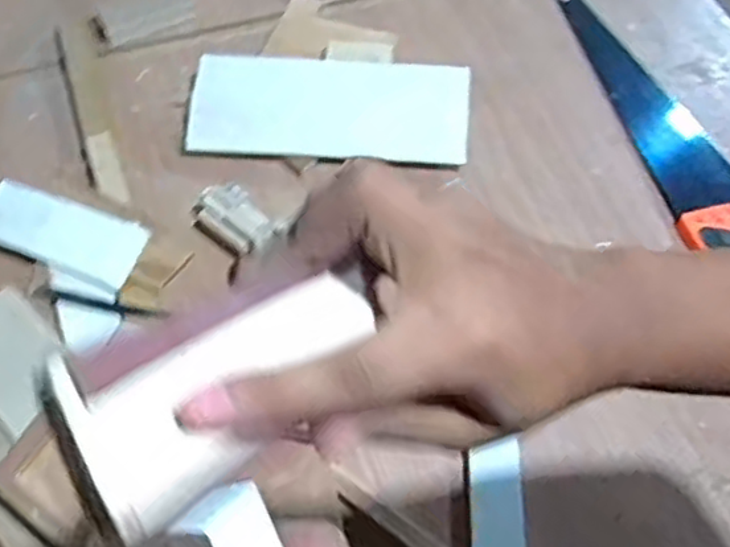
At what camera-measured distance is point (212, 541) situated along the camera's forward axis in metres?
0.23

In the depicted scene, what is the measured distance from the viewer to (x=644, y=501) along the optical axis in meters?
0.73

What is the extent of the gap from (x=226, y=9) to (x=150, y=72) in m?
0.17

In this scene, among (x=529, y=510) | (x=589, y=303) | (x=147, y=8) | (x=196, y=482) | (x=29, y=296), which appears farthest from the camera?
(x=147, y=8)

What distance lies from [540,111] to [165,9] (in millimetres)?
475

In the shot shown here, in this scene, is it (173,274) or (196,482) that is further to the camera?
(173,274)

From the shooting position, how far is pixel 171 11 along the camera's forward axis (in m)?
0.96

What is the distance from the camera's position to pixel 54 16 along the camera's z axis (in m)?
1.02

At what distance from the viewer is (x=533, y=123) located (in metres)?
0.94

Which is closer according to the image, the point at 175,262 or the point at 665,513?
the point at 665,513

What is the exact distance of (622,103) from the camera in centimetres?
95.9

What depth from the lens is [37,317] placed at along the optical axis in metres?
0.78

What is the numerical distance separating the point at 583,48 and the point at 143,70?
21.76 inches

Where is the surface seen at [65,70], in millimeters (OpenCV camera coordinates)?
(-360, -245, 942)

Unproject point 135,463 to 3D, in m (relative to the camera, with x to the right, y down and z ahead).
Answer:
(-0.058, 0.047, 0.209)

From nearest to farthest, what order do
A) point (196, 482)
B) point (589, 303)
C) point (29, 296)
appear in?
1. point (196, 482)
2. point (589, 303)
3. point (29, 296)

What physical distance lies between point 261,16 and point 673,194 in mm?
566

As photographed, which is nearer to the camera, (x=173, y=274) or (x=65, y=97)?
(x=173, y=274)

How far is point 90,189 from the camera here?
830mm

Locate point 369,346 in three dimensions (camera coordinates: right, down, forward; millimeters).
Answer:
(1, 21, 237)

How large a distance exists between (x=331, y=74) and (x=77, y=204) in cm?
31.1

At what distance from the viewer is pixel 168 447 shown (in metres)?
0.21

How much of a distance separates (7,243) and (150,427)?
0.67 meters
